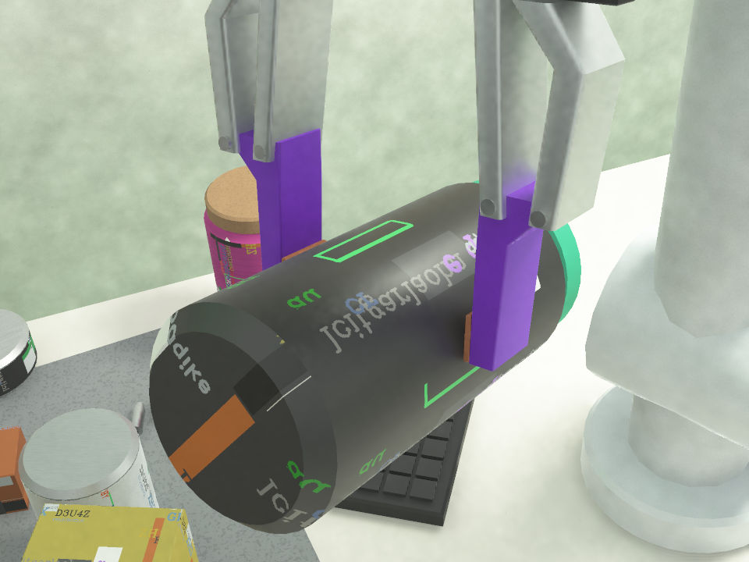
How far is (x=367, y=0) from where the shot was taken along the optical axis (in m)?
1.148

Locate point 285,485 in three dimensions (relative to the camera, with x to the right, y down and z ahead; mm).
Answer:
(-23, 52, 266)

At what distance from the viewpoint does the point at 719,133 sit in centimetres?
53.0

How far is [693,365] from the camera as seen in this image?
61.3 cm

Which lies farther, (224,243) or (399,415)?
(224,243)

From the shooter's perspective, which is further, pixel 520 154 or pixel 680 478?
pixel 680 478

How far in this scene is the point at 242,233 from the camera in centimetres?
76.7

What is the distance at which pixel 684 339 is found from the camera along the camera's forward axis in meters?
0.616

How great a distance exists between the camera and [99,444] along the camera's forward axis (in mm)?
643

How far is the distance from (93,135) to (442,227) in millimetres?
879

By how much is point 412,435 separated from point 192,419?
62 mm

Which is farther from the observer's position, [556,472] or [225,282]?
[225,282]

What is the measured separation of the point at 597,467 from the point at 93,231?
27.88 inches

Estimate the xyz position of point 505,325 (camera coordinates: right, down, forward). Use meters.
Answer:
(0.037, 0.013, 0.296)

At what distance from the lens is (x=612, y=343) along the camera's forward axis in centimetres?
64.5

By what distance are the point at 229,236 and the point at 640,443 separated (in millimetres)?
328

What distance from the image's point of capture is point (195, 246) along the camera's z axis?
1.263 metres

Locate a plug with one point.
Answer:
(138, 417)
